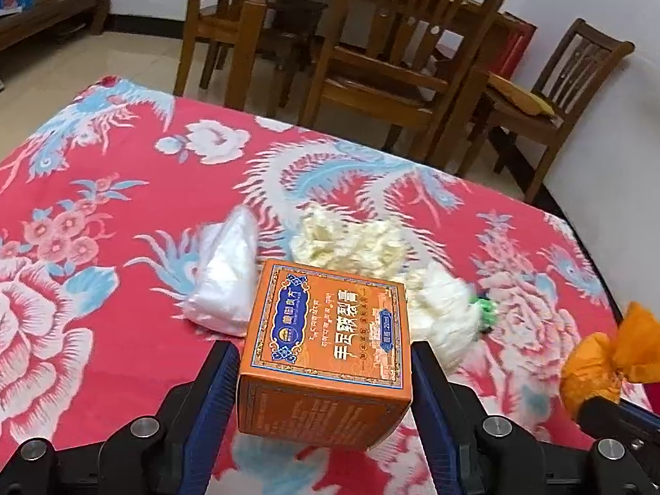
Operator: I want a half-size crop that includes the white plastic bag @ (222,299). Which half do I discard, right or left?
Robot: right
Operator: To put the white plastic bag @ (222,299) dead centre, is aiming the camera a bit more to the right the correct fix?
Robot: no
